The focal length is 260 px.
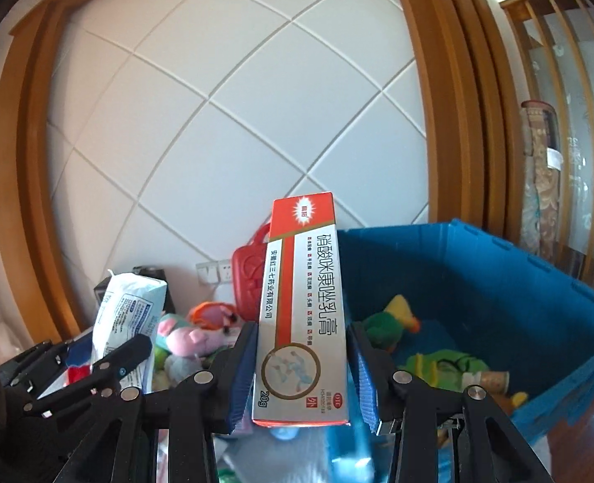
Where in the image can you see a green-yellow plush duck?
(387, 320)

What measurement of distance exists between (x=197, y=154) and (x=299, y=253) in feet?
2.43

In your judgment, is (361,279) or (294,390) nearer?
(294,390)

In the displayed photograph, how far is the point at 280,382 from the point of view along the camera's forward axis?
3.89 inches

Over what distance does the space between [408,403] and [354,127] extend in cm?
84.7

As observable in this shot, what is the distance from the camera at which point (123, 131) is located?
67.8 centimetres

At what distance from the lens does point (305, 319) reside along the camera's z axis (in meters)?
0.11

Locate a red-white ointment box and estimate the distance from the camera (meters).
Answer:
(302, 322), 0.113 meters

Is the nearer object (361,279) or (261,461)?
(261,461)

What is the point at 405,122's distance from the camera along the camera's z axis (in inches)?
30.86

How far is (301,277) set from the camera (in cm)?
12.8

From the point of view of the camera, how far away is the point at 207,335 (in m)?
0.51

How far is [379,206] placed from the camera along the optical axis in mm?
852

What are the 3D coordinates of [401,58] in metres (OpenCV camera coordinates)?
(0.378, -0.688, 0.715)

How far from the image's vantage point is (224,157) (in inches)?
29.76

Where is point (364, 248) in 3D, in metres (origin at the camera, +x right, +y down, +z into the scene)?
(0.166, 0.016, 0.619)

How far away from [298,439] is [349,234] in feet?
1.53

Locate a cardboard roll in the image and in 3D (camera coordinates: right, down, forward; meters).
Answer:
(489, 380), at (0.351, 0.246, 0.316)

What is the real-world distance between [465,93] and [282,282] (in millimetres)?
921

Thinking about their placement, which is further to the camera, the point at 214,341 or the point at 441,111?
the point at 441,111
